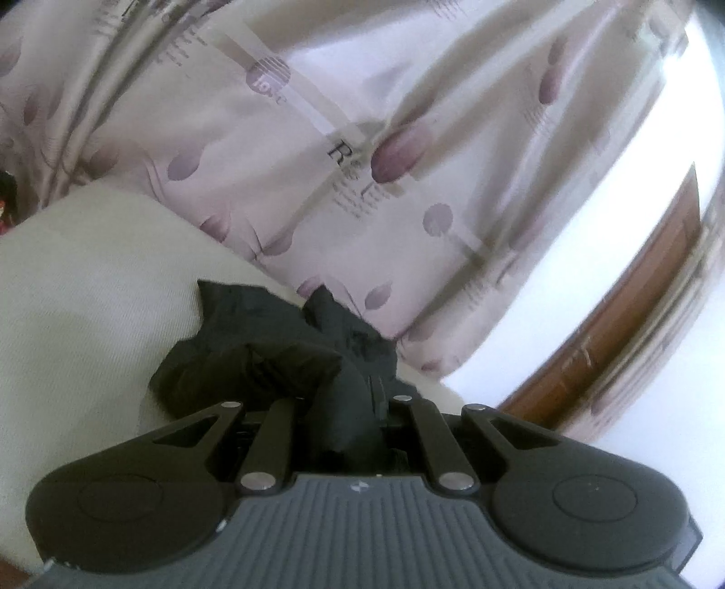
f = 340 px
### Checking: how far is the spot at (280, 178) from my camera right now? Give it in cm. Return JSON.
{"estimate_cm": 60.2}

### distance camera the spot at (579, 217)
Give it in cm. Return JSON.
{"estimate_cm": 84.4}

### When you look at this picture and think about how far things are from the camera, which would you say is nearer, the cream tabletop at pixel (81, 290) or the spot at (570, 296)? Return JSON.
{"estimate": "cream tabletop at pixel (81, 290)"}

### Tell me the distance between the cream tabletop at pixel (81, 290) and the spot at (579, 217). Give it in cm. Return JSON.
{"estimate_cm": 115.1}

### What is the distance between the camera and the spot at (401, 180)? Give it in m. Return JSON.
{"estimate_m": 0.616}

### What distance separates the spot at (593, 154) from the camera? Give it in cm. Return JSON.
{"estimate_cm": 63.9}

